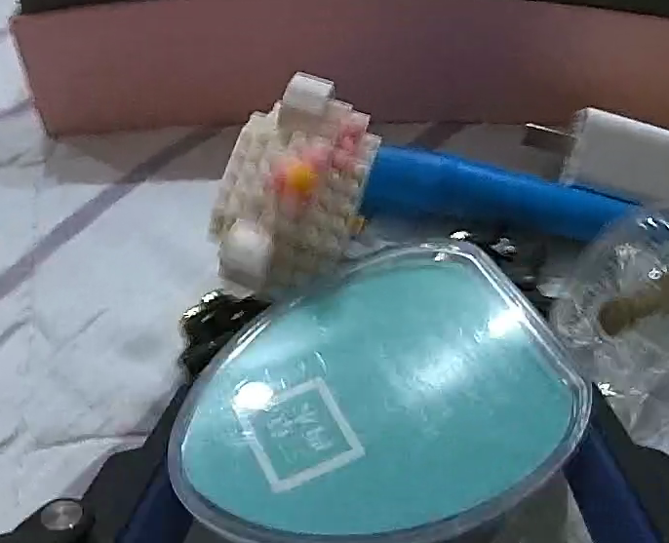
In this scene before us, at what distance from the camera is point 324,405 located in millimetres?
96

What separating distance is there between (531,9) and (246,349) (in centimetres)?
12.7

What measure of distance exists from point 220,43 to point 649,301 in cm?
13.3

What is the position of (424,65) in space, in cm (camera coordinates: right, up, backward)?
(2.7, 6.2, -17.1)

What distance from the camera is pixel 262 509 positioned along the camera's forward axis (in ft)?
0.281

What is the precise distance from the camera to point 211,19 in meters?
0.155

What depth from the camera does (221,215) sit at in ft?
0.370

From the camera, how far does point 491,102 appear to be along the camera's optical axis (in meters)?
0.182

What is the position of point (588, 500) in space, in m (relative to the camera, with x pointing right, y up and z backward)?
(0.043, -0.040, -0.091)

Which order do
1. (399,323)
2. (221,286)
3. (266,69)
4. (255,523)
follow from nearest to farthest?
(255,523), (399,323), (221,286), (266,69)

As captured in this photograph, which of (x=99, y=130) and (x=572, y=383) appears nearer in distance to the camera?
(x=572, y=383)

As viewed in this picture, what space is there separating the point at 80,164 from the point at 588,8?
0.528 feet

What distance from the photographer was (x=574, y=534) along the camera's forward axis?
0.106 metres

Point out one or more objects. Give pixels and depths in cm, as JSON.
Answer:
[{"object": "blue tube", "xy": [494, 190], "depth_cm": 14.6}, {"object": "block-built toy", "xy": [299, 190], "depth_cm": 10.3}, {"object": "teal egg-shaped case", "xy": [397, 375], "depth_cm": 9.9}]

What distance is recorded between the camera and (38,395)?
0.121 metres

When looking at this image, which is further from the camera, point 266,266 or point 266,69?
point 266,69

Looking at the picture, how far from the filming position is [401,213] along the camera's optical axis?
6.04 inches

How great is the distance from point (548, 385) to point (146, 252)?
10.2 cm
